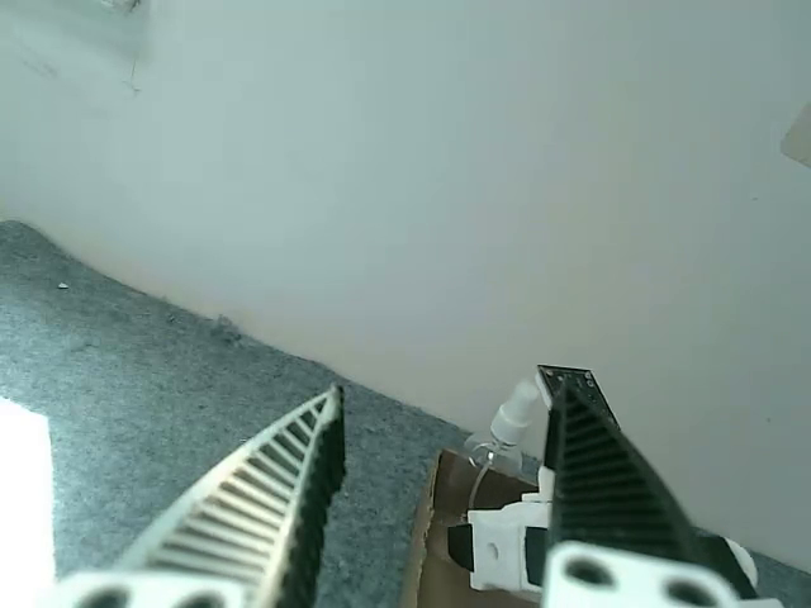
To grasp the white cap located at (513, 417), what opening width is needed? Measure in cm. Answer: 2.1 centimeters
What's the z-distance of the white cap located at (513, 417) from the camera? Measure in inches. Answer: 14.6 inches
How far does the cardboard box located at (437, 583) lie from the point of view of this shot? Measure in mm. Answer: 392 millimeters
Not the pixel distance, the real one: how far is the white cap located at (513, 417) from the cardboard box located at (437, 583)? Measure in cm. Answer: 12.8 centimeters
